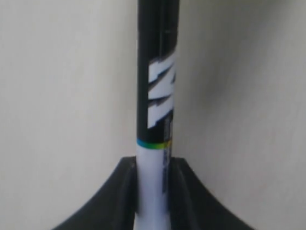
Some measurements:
<question>I'd like the distance from the camera to the spot at (80, 219).
A) 1.4 inches
B) 2.8 inches</question>
<answer>B</answer>
<question>I'd like the distance from the camera to the marker seen at (155, 97).
A) 3.5 inches
B) 1.8 inches
C) 0.4 inches
D) 0.9 inches</question>
<answer>A</answer>
<question>I'd like the distance from the camera to the spot at (231, 64).
A) 2.3 inches
B) 4.7 inches
C) 3.2 inches
D) 6.7 inches</question>
<answer>B</answer>
<question>I'd like the distance from the camera to the spot at (204, 58).
A) 23.4 inches
B) 10.8 inches
C) 51.1 inches
D) 4.9 inches</question>
<answer>D</answer>
<question>I'd like the distance from the camera to the spot at (25, 108).
A) 8.4 inches
B) 16.1 inches
C) 30.6 inches</question>
<answer>A</answer>
<question>I'd like the distance from the camera to the spot at (43, 34).
A) 7.6 inches
B) 4.6 inches
C) 21.4 inches
D) 12.8 inches</question>
<answer>A</answer>
<question>what is distance of the spot at (277, 34) to the camera
A) 7.7 inches
B) 1.3 inches
C) 2.3 inches
D) 4.2 inches</question>
<answer>D</answer>
